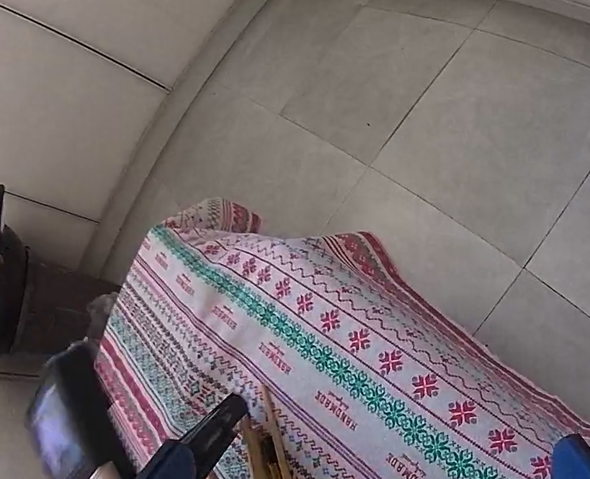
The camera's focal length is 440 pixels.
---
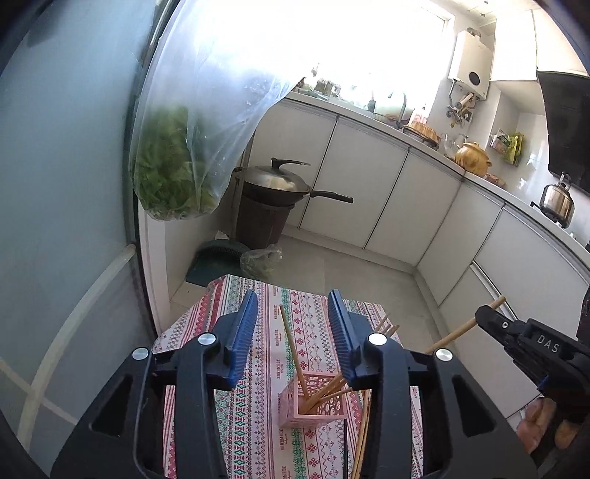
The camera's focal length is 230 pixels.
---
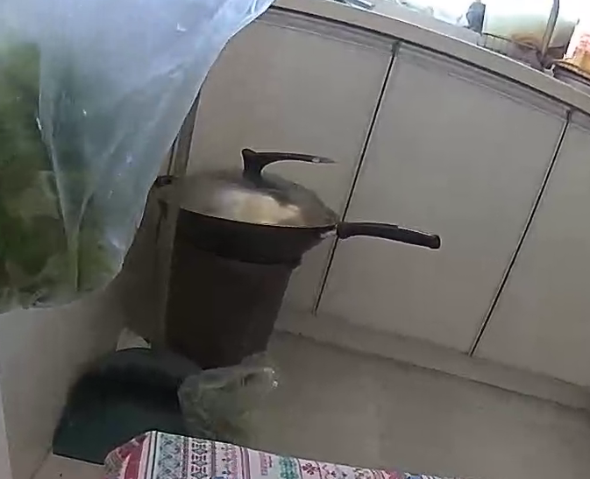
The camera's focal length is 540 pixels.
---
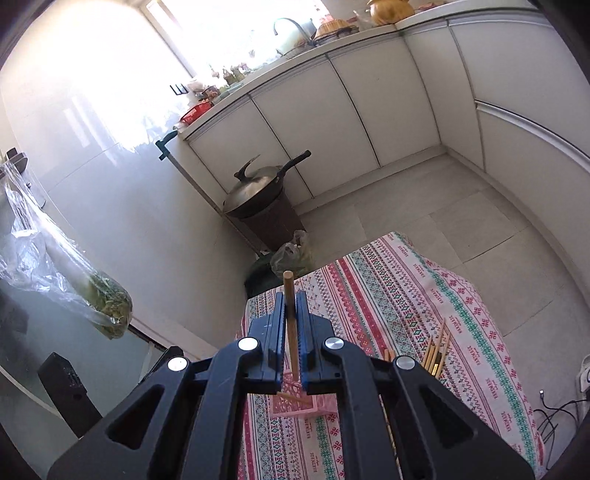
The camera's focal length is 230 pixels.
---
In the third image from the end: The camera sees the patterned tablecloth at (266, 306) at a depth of fifty centimetres.
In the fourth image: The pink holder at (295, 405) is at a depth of twenty-nine centimetres.
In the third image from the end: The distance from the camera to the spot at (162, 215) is seventeen centimetres.
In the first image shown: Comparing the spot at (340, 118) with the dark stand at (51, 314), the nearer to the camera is the spot at (340, 118).
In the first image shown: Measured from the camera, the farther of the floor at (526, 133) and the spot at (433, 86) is the spot at (433, 86).
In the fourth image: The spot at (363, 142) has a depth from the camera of one hundred centimetres.
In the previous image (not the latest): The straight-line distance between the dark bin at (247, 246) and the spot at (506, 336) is seventy-two centimetres.
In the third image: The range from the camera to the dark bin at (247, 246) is ninety centimetres.
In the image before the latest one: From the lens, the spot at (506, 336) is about one hundred twenty-four centimetres away.
